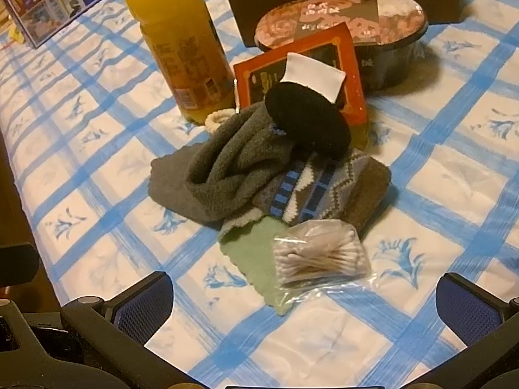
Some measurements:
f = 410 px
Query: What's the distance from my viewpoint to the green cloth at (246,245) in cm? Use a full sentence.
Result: The z-distance from the camera to the green cloth at (246,245) is 39.2 cm.
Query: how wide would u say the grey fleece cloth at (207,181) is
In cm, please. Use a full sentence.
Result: The width of the grey fleece cloth at (207,181) is 7.1 cm.
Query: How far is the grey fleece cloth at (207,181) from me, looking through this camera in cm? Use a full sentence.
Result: Judging by eye, the grey fleece cloth at (207,181) is 38.2 cm from the camera.
